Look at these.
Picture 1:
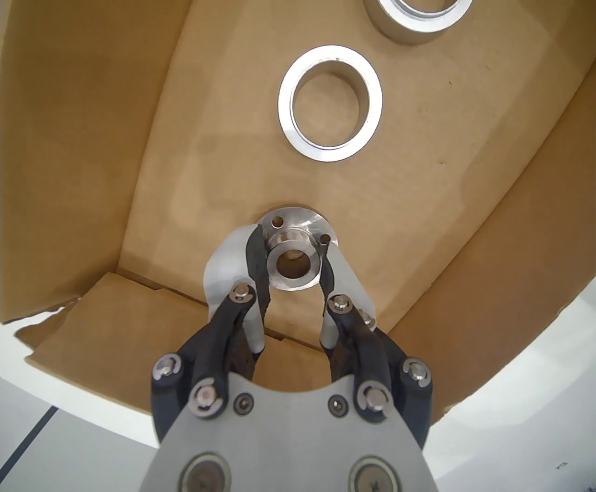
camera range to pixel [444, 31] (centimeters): 9.5
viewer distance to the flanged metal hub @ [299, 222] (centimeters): 12.8
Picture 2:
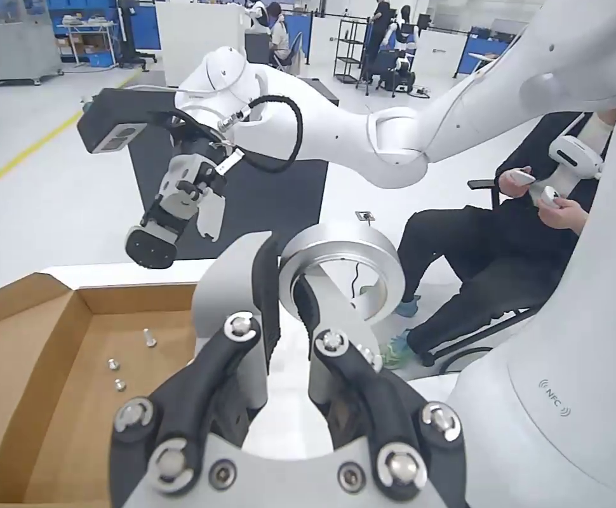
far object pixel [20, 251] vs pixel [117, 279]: pixel [20, 251]
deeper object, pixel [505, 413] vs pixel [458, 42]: pixel [458, 42]
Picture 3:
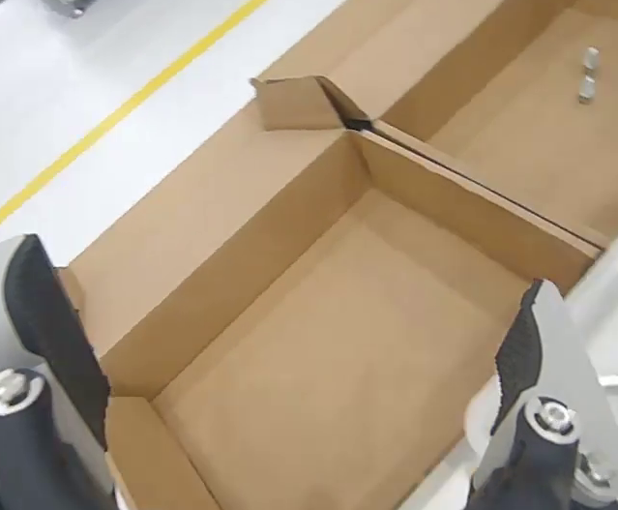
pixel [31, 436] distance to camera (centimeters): 6.8
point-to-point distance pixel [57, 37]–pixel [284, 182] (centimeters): 277.6
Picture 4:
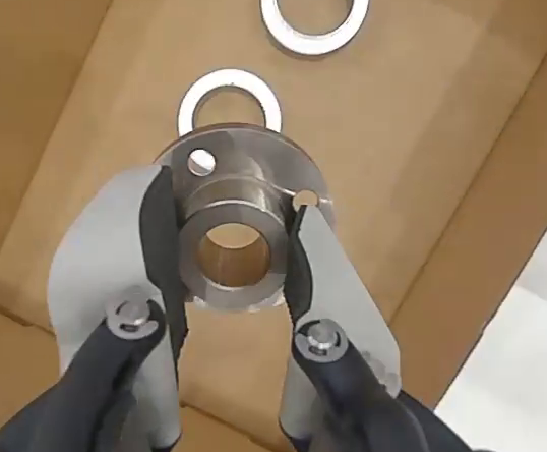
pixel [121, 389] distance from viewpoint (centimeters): 7.7
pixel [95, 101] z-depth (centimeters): 24.2
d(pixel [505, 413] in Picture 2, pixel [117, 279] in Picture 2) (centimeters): 67.0
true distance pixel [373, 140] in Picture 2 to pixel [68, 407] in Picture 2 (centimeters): 59.7
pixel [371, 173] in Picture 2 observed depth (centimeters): 51.1
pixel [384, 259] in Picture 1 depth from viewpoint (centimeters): 14.4
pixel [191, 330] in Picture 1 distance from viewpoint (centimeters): 14.0
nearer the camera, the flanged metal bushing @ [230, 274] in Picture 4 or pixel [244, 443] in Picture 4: flanged metal bushing @ [230, 274] in Picture 4
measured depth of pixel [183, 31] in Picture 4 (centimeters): 23.7
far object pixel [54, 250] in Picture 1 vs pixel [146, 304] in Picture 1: pixel [146, 304] in Picture 1
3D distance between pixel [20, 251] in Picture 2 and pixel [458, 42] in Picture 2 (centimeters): 735.2
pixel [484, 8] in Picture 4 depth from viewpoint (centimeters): 23.8
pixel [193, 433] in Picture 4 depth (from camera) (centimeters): 23.9
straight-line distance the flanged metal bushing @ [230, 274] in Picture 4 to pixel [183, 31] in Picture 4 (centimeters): 15.5
